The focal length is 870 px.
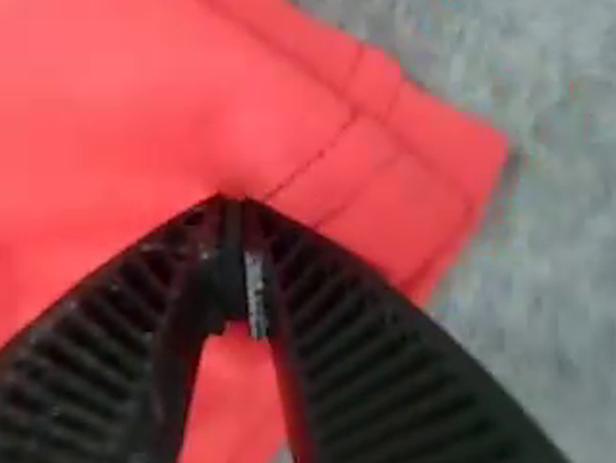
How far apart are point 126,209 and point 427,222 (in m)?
0.047

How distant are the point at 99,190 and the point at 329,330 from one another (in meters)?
0.049

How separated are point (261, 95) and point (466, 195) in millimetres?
36

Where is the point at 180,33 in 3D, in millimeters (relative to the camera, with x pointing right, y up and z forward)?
(-18, 28, 123)

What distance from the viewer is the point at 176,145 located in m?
0.131

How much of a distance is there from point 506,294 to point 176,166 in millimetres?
62

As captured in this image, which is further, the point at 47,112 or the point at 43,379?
the point at 47,112

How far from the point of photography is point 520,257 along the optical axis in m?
0.152

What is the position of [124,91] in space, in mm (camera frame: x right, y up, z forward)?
(-27, 20, 126)

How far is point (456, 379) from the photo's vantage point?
0.321 ft

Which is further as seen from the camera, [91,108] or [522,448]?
[91,108]

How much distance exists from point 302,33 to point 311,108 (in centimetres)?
1.2

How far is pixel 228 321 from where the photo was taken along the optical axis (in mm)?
130

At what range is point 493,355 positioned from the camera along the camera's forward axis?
0.162 m

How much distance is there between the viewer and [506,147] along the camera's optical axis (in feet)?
0.458

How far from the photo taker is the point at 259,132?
129 mm

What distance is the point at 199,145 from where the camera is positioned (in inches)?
5.17

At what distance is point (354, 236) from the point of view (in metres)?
0.136

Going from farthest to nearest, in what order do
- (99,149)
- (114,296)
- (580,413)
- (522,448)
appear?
(580,413) > (99,149) > (114,296) > (522,448)

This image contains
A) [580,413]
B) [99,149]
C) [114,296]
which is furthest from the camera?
[580,413]

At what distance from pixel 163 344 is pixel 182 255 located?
1.8 cm

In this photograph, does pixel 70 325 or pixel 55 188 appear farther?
pixel 55 188

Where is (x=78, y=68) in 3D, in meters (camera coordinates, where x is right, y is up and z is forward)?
(-0.033, 0.024, 0.125)
